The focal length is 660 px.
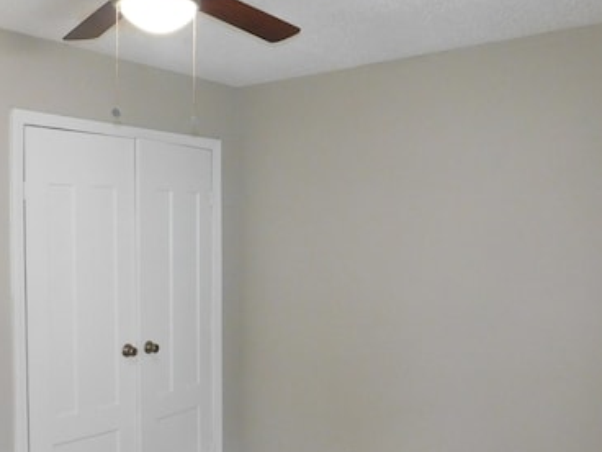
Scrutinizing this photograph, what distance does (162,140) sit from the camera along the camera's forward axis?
3.58 metres

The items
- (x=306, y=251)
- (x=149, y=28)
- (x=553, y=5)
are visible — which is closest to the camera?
(x=149, y=28)

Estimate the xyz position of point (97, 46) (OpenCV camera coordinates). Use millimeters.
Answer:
(-981, -861, 3177)

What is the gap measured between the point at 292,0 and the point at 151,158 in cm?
131

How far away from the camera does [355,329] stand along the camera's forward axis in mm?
3586

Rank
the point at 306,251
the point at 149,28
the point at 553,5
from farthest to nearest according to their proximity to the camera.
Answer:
the point at 306,251
the point at 553,5
the point at 149,28

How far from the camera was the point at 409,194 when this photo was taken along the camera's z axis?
11.3 ft

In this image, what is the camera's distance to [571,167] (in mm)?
2997

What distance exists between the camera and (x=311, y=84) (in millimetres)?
3777

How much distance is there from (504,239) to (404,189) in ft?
1.89

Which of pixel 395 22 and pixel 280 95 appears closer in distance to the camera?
pixel 395 22

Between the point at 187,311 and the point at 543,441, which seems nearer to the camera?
the point at 543,441

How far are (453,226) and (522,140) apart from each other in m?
0.52

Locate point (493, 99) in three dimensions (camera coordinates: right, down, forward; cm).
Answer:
(91, -60, 319)

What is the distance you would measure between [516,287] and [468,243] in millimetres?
306

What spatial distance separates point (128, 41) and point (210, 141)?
0.92 meters

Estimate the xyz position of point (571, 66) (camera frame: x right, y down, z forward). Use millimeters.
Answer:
(1200, -706, 3004)

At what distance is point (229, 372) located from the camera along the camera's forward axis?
398cm

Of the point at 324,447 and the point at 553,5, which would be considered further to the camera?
the point at 324,447

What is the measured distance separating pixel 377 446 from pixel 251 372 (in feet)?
3.01

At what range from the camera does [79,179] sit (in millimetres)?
3138

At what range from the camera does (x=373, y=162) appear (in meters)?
3.55

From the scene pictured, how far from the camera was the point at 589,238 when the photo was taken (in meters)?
2.94
